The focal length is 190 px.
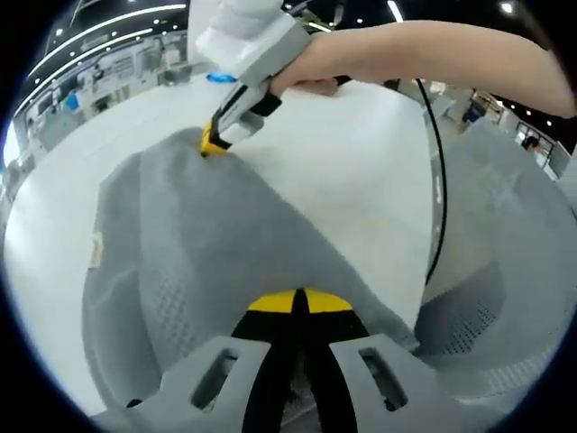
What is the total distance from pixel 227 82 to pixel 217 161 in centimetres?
62.0

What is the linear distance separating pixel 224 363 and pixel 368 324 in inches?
3.67

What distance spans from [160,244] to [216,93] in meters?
0.535

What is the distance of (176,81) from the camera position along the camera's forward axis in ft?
1.852

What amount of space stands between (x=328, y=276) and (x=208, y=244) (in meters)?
0.088

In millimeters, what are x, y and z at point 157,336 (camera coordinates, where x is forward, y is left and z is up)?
(83, 95, -87)

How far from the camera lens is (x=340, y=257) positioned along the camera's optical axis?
141 mm

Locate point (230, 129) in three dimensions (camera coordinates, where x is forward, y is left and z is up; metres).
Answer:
(0.158, 0.060, 0.074)

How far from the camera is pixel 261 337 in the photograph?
63mm

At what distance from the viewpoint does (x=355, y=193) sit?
20.8 cm

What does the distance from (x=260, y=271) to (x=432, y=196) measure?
25.8 cm

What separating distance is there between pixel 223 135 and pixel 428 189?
285 mm

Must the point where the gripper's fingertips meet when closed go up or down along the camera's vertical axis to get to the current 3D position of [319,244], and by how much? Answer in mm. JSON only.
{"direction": "up", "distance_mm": 24}

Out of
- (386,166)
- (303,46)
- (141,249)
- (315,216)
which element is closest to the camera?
(303,46)

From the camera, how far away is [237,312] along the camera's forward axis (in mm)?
102

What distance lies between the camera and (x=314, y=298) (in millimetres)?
99

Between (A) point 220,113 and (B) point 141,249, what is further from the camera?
(A) point 220,113

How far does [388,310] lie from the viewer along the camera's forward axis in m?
0.112

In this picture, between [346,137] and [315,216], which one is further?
[346,137]

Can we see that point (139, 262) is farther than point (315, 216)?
No

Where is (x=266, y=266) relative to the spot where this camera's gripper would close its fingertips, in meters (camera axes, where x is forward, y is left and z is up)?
(0.000, 0.017, 0.012)

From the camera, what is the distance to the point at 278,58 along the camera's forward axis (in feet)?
0.339

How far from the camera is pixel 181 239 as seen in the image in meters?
0.126

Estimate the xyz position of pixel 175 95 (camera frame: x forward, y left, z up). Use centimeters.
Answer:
(48.7, 42.6, 40.6)

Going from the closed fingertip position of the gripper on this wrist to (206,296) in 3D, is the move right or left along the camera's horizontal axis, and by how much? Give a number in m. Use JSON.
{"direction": "left", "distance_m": 0.055}

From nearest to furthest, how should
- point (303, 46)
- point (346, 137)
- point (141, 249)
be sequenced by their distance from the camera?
point (303, 46)
point (141, 249)
point (346, 137)

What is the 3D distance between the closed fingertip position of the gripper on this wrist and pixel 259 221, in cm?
5.6
